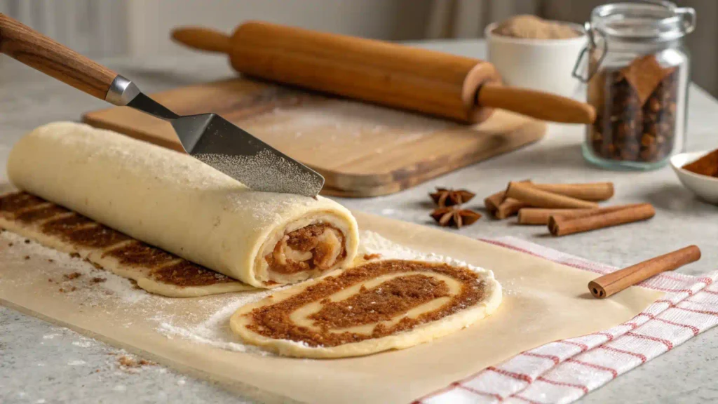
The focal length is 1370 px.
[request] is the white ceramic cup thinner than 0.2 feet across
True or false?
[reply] False.
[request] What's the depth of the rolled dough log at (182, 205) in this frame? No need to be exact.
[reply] About 3 feet.
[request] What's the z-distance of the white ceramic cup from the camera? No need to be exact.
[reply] About 4 feet.
